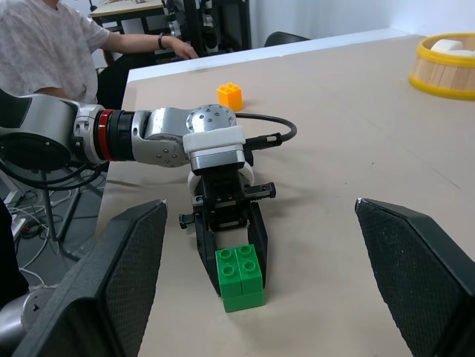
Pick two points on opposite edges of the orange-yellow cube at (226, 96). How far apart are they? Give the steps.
True span ≈ 4.3 cm
Edges: (218, 98), (241, 95)
Apparent span = √((241 - 218)² + (98 - 95)²) = 23 px
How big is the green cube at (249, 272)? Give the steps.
True span ≈ 3.7 cm
Edges: (245, 245), (253, 293)
Apparent span = √((253 - 245)² + (293 - 245)²) = 49 px
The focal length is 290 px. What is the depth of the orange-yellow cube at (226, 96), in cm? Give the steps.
Depth = focal length · true span / apparent span = 290 · 4.3 / 23 = 54.2 cm
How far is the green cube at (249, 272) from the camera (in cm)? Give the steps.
Depth = focal length · true span / apparent span = 290 · 3.7 / 49 = 21.9 cm
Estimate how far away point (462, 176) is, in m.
0.333
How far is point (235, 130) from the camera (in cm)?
27.0
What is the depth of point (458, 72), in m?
0.484
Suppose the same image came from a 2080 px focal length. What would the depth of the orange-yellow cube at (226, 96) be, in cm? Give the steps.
Depth = focal length · true span / apparent span = 2080 · 4.3 / 23 = 388.9 cm
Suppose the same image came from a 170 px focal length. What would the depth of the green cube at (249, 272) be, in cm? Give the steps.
Depth = focal length · true span / apparent span = 170 · 3.7 / 49 = 12.8 cm
